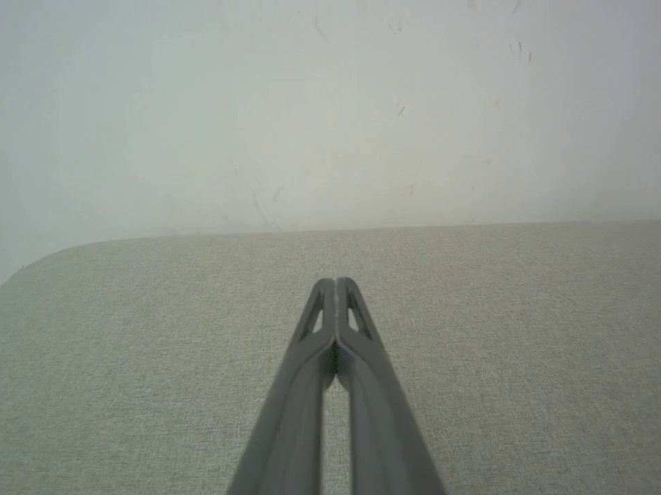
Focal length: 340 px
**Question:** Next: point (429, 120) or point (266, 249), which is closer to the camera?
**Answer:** Point (266, 249).

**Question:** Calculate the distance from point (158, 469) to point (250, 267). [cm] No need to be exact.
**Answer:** 20 centimetres.

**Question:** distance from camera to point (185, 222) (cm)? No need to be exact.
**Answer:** 61 centimetres.

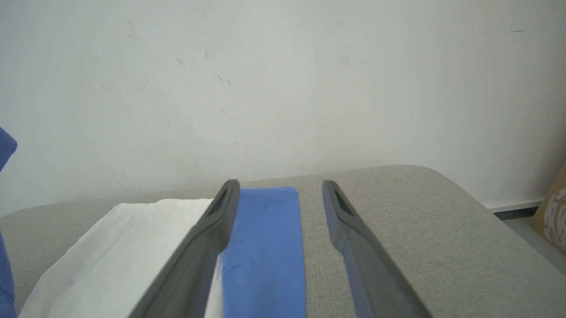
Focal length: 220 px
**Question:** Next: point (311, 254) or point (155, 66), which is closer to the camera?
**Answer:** Point (311, 254).

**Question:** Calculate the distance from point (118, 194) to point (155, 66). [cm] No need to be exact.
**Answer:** 44 centimetres.

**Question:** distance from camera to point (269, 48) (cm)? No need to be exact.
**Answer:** 48 centimetres.

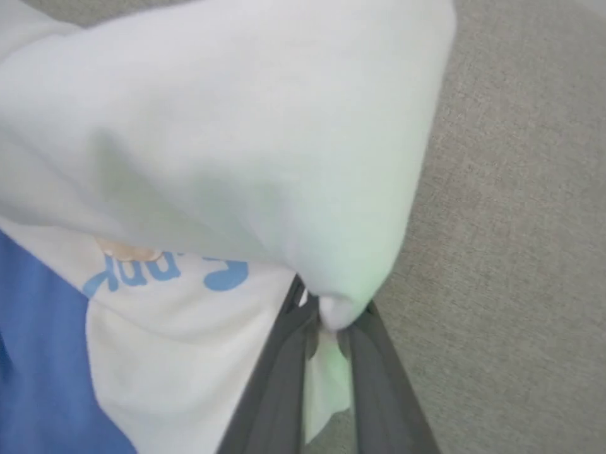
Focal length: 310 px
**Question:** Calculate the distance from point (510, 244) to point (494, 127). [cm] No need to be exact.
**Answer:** 7 centimetres.

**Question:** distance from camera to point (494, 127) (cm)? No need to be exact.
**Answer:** 17 centimetres.

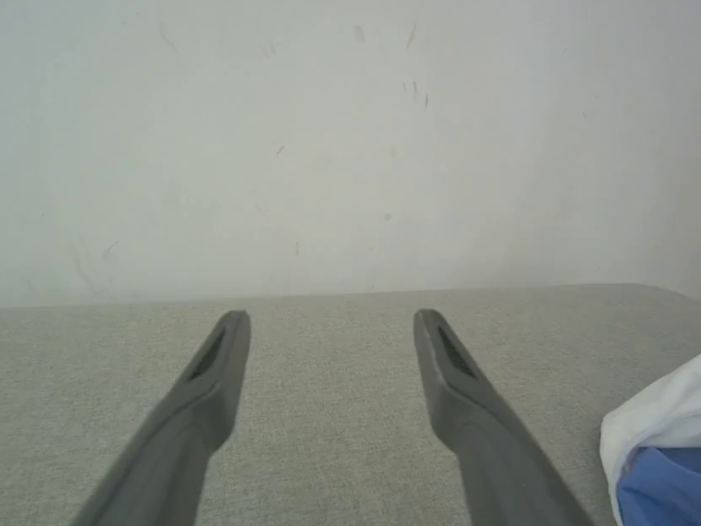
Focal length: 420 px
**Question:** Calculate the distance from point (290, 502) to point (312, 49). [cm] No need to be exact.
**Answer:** 44 centimetres.

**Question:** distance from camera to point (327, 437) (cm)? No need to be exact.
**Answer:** 25 centimetres.

